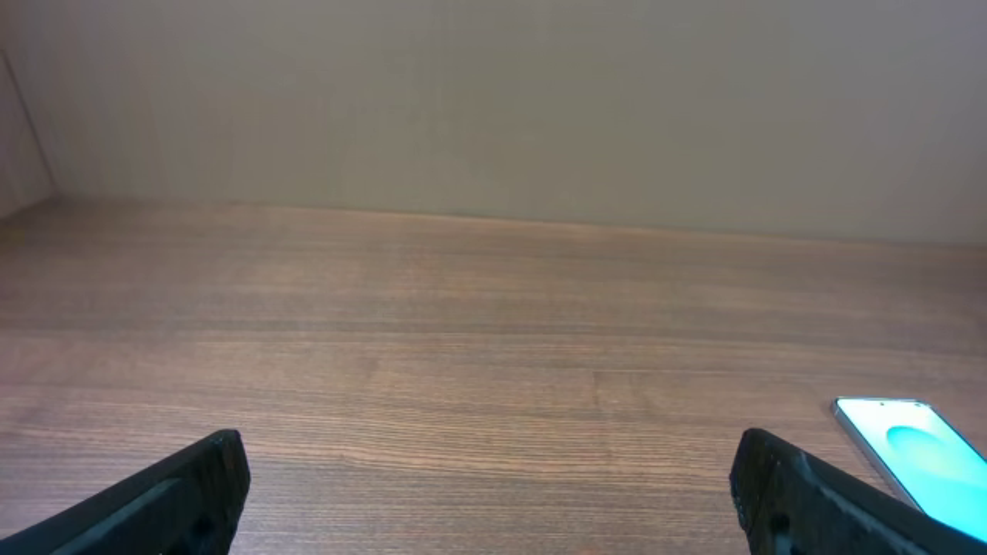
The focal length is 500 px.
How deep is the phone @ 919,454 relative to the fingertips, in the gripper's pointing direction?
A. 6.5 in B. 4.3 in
A.
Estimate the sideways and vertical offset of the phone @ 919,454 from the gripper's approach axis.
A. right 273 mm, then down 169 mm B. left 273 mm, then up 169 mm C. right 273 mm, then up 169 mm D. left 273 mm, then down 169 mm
A.
